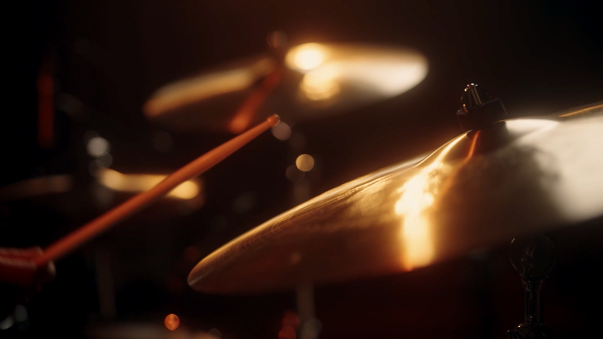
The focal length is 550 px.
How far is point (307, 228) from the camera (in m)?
0.45
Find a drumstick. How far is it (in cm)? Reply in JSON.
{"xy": [151, 195], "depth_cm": 52.2}
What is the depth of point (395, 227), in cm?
43.1
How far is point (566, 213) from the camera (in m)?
0.40
